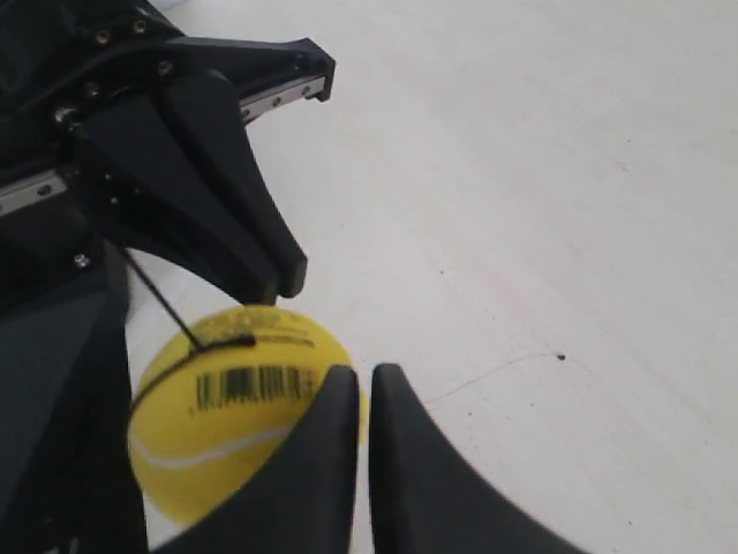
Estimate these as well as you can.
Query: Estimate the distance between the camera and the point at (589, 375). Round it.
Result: 10 inches
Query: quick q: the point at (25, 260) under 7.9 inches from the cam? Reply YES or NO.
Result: NO
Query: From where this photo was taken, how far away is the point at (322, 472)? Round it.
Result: 3 inches
